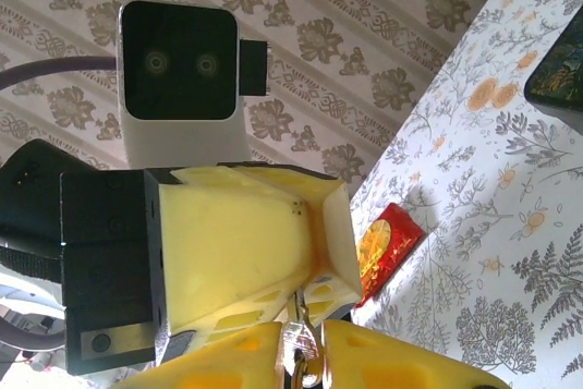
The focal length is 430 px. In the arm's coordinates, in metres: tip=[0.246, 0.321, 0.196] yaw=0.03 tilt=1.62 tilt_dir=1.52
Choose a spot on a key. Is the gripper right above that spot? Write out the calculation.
Key: pixel (299, 305)
Where the gripper would land: (302, 341)
Offset right in the image ≈ 0.008 m
Offset up in the image ≈ -0.001 m
Image right, in the arm's axes = (cos(yaw), sin(yaw)) = (cos(0.03), sin(0.03)) = (1.000, 0.030)
Image up, in the arm's axes = (-sin(yaw), cos(yaw)) = (-0.030, 1.000)
Move = offset right · image right + offset up · image up = 0.008 · (1.000, 0.030) + (-0.001) · (-0.030, 1.000) = (0.008, -0.001) m
Goal = tip + move = (0.246, 0.321) + (0.008, -0.001) = (0.254, 0.320) m
Distance to move = √(0.008² + (-0.001)²) = 0.008 m
Lined up (within 0.02 m)? 0.008 < 0.02, so yes
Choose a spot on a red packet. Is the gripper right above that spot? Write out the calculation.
Red packet: pixel (384, 245)
Where the gripper would land: (302, 341)
Offset right in the image ≈ -0.075 m (measured in the arm's xy plane; from this camera angle, the point appears right of the landing spot)
Offset up in the image ≈ 0.313 m
Image right, in the arm's axes = (cos(yaw), sin(yaw)) = (cos(0.03), sin(0.03)) = (1.000, 0.030)
Image up, in the arm's axes = (-sin(yaw), cos(yaw)) = (-0.030, 1.000)
Move = offset right · image right + offset up · image up = -0.075 · (1.000, 0.030) + 0.313 · (-0.030, 1.000) = (-0.084, 0.311) m
Goal = tip + move = (0.246, 0.321) + (-0.084, 0.311) = (0.162, 0.632) m
Distance to move = √((-0.084)² + 0.311²) = 0.322 m
Lined up (within 0.02 m)? 0.322 ≥ 0.02, so no
